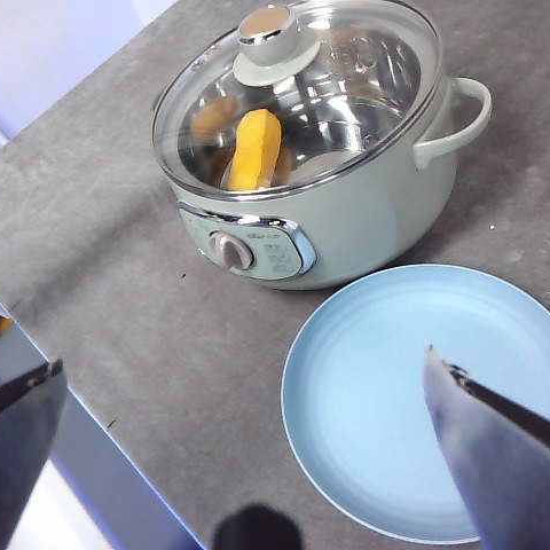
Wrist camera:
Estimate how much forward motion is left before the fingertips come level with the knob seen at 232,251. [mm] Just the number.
266

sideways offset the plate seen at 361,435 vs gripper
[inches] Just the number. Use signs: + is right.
+3.1

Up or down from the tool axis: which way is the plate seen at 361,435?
down

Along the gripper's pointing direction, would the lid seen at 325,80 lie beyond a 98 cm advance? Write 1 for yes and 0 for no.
0

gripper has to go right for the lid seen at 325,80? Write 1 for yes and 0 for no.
1

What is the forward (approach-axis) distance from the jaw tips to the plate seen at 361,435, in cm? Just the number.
18.6

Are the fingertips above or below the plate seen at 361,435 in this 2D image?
above

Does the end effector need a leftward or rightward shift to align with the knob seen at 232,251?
left

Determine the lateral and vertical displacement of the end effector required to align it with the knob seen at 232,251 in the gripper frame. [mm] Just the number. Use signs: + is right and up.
(-13, -57)

